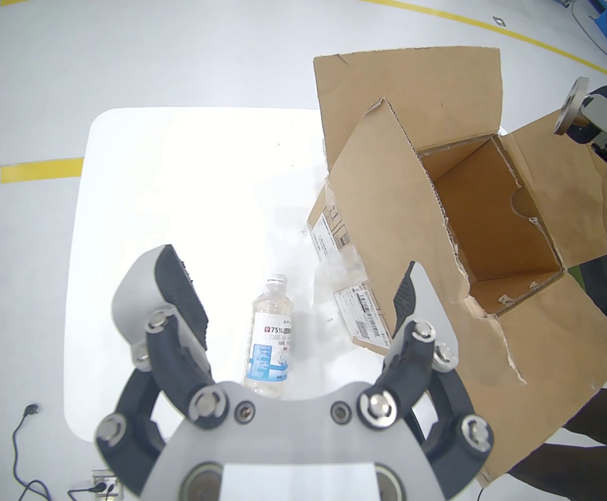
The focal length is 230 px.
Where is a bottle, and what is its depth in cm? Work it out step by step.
Location: (266, 366)
Endpoints: (249, 333), (290, 337)
Size in the image = √((290 − 249)² + (337 − 333)²) = 41 px
Real size ≈ 5.9 cm
Distance = focal length × real size ÷ size in the image = 230 × 5.9 ÷ 41 = 33.1 cm
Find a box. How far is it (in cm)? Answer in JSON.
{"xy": [424, 181], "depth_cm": 15.7}
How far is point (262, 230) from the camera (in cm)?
41.6
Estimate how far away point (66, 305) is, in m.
0.342
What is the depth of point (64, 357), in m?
0.325
